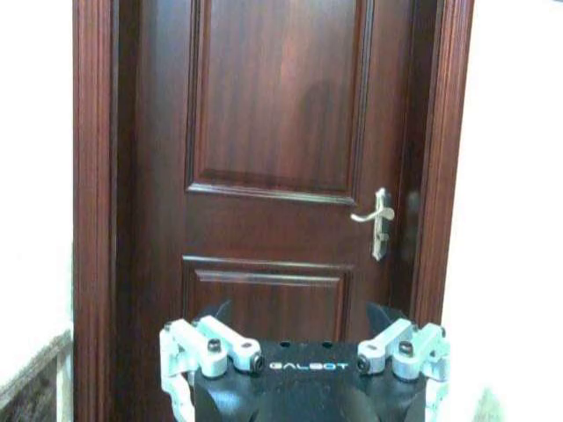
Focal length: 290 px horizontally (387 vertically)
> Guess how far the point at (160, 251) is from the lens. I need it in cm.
71 centimeters
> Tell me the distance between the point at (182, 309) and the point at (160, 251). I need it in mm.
123 millimeters
